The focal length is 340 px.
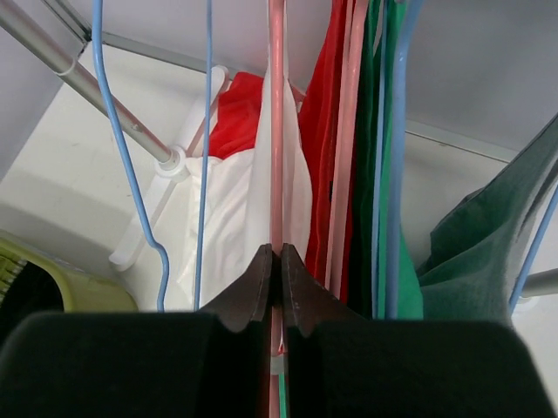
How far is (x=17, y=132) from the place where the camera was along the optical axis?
2.202ft

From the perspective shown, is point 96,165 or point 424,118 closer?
point 424,118

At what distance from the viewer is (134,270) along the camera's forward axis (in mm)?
530

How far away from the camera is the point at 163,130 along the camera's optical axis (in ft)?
1.944

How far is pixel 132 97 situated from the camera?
626 millimetres

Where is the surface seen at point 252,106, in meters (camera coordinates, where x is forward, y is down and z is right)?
(0.539, -0.170, -0.044)

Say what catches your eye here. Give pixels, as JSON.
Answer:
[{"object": "light blue wire hanger", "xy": [117, 131]}, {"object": "thin pink wire hanger", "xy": [277, 131]}]

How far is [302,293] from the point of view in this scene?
0.298 feet

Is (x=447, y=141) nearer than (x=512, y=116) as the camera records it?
No

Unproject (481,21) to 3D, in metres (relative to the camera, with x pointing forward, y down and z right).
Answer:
(0.343, -0.196, 0.205)

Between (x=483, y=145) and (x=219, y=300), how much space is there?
532 mm

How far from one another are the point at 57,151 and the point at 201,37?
0.337 m

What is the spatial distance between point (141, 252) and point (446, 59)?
0.502m

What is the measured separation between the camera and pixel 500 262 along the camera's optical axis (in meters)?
0.191

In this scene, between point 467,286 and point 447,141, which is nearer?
point 467,286

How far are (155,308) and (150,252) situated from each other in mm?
86

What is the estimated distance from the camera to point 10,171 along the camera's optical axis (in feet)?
2.052

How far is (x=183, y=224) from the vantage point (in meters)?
0.537
